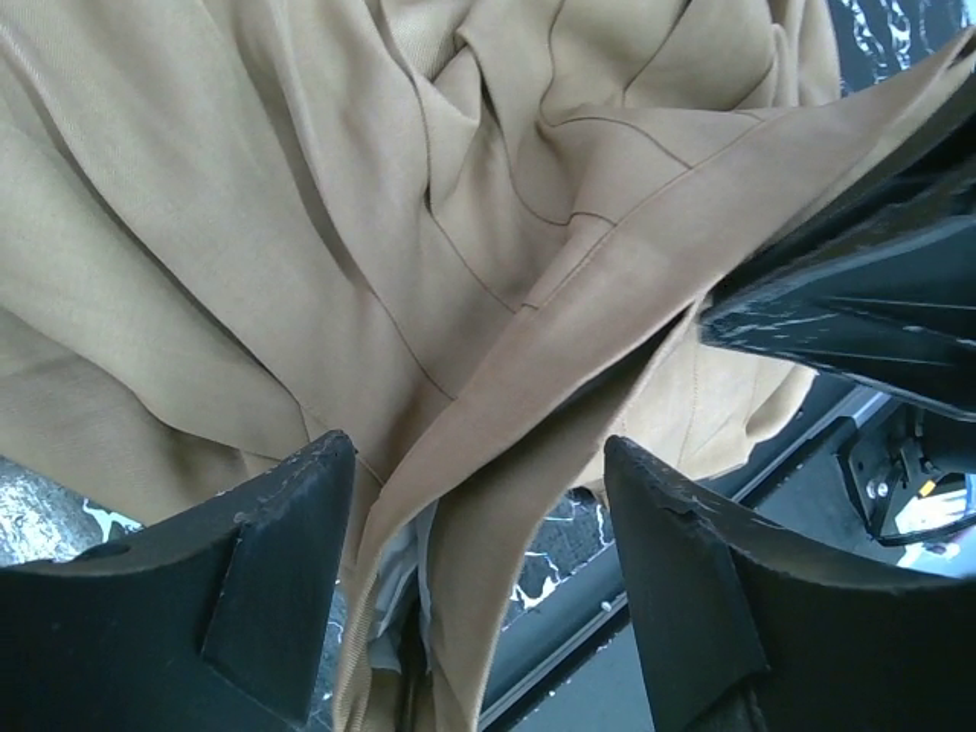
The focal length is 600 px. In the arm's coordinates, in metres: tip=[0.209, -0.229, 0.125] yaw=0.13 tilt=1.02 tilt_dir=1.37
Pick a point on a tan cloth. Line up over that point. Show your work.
Tan cloth: at (388, 221)
Spot straight below the gripper: (434, 442)
Offset right in the picture: about -0.007 m
Offset up in the picture: about 0.073 m
Picture right, in the arm's axes = (cos(yaw), sin(yaw)) = (cos(0.13), sin(0.13)) = (0.992, 0.130)
Picture up, in the arm's axes = (-sin(yaw), cos(yaw)) = (-0.130, 0.992)
Move = offset right * picture right + offset up * picture up = -0.007 * (0.992, 0.130) + 0.073 * (-0.130, 0.992) = (-0.016, 0.072) m
Goal = tip + move = (0.209, -0.229) + (-0.016, 0.072) = (0.193, -0.157) m
Distance to move = sqrt((-0.016)^2 + 0.072^2) = 0.074 m
Lined up to begin with (within 0.02 m)? 0.074 >= 0.02, so no
